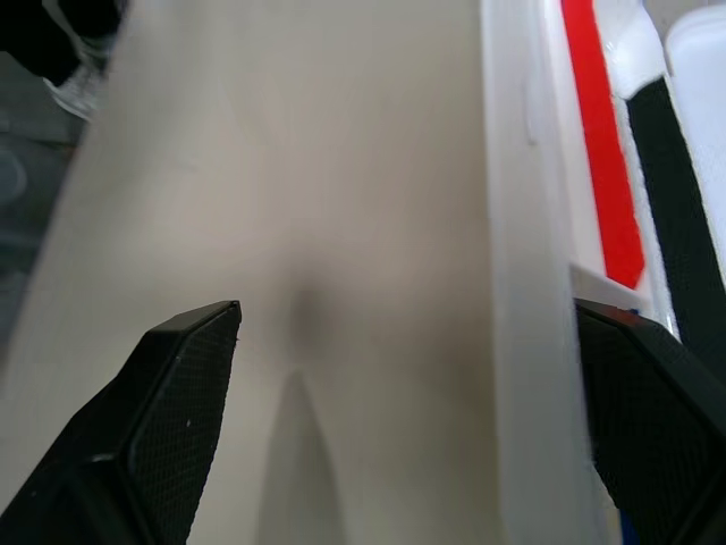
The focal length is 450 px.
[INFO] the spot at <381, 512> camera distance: 112 millimetres
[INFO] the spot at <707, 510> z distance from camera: 57 millimetres
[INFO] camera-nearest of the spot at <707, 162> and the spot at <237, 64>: the spot at <707, 162>
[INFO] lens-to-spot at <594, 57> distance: 126 millimetres
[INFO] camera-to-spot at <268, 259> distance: 139 millimetres
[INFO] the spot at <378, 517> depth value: 111 millimetres
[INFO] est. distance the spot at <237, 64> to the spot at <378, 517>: 163 millimetres
